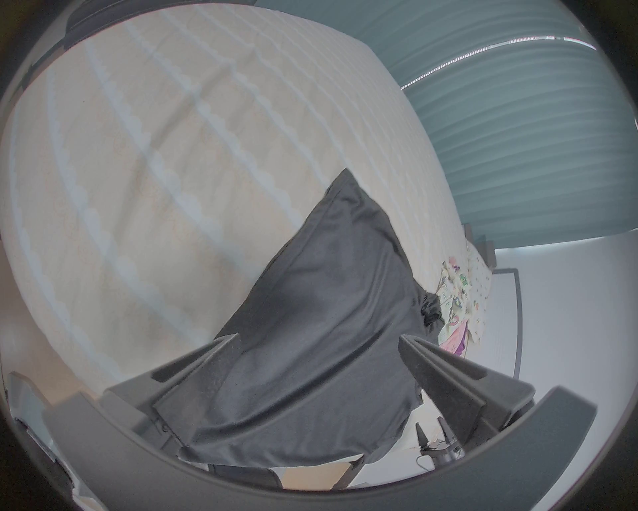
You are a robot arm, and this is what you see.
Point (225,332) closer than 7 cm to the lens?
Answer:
No.
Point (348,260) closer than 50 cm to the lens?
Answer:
Yes.
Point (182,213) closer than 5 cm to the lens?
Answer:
No.
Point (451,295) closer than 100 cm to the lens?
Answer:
Yes.
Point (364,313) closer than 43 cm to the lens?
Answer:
Yes.
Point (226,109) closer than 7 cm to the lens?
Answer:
No.
